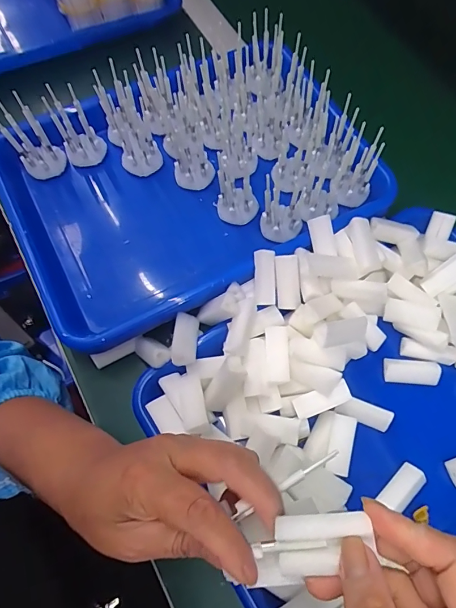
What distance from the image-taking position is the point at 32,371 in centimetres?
33.9

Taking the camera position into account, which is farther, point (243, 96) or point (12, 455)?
point (243, 96)

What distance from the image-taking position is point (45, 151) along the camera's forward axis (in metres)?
0.411

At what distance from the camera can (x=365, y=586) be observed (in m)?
0.156

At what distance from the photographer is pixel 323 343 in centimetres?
29.8

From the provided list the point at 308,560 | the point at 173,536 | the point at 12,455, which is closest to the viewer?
the point at 308,560

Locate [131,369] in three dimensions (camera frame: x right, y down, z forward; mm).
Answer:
(-85, 59, 366)

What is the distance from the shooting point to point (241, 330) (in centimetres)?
32.2

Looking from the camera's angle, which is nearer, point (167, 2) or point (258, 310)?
point (258, 310)

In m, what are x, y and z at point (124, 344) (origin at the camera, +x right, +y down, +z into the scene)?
(-0.087, 0.036, 0.351)

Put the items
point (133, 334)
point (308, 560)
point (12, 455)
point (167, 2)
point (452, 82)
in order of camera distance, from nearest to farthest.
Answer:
point (308, 560) < point (12, 455) < point (133, 334) < point (167, 2) < point (452, 82)

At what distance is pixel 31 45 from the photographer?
48.3 centimetres

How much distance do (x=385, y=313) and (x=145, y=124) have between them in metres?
0.305

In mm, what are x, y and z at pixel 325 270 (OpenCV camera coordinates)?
(84, -28, 336)

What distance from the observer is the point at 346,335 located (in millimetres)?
307

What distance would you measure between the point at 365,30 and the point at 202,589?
4.540 feet

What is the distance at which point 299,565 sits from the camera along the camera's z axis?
0.180 meters

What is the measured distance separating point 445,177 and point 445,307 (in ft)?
4.734

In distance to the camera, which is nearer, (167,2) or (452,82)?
(167,2)

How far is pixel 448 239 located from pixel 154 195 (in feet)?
0.945

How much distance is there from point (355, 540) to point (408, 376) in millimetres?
195

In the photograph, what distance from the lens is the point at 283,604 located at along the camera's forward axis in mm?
262

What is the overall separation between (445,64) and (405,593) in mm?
1504
